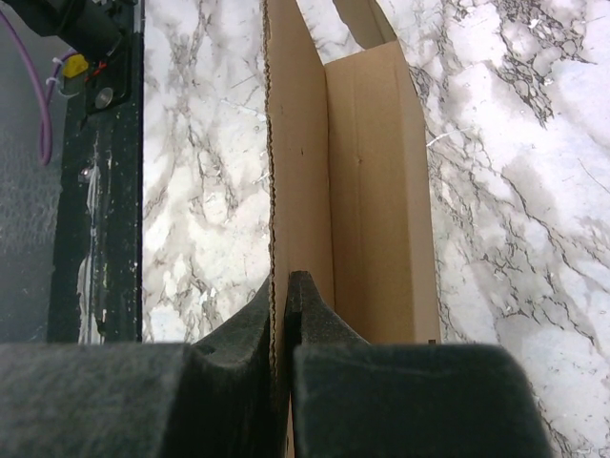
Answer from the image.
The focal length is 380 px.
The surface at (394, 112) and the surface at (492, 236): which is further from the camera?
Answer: the surface at (492, 236)
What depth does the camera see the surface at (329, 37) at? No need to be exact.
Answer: ~37 centimetres
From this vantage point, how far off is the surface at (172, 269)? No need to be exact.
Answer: ~36 centimetres
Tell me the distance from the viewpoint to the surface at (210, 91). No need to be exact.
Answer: ~41 centimetres
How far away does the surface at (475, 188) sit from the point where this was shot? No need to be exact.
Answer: ~28 centimetres
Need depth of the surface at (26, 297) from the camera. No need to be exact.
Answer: ~43 centimetres
